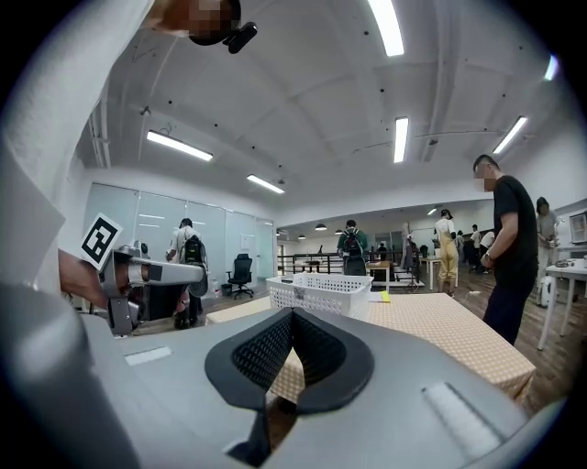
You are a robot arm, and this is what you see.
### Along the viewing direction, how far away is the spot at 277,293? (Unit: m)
approximately 0.47 metres

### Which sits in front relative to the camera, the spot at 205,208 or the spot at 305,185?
the spot at 205,208

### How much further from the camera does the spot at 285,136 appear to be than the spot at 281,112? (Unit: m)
approximately 0.65 metres

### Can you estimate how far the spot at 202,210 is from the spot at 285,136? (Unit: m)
approximately 2.65 metres

